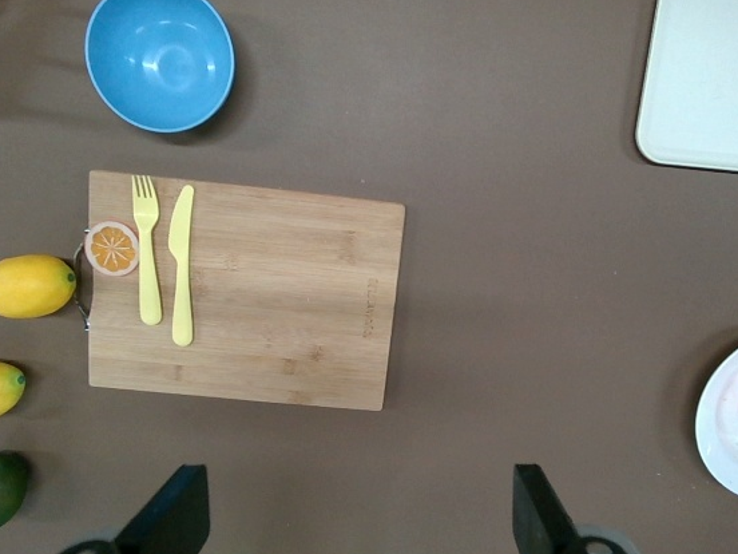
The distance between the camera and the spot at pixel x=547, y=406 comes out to 0.612 m.
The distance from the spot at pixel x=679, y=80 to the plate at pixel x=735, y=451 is 0.454 m.
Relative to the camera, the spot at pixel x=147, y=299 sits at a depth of 0.565 m.
